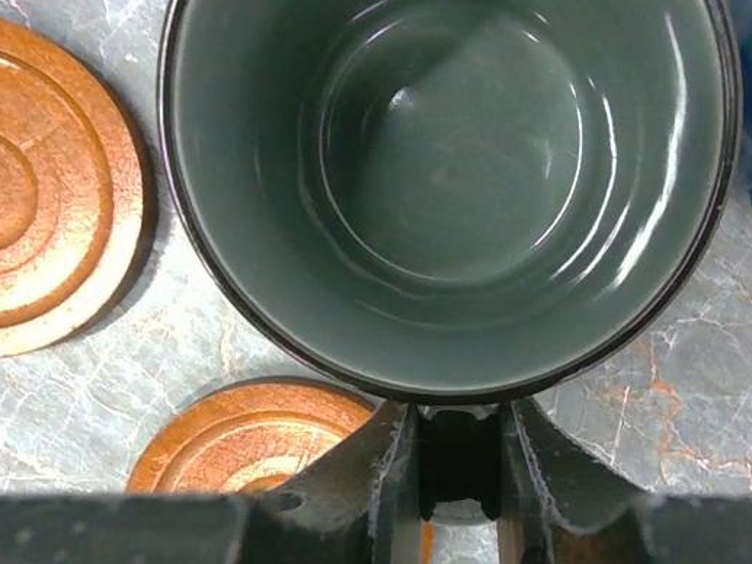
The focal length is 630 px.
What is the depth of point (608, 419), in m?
0.243
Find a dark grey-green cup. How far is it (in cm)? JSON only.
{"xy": [451, 124], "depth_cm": 12.8}
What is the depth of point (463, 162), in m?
0.129
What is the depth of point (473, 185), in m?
0.130
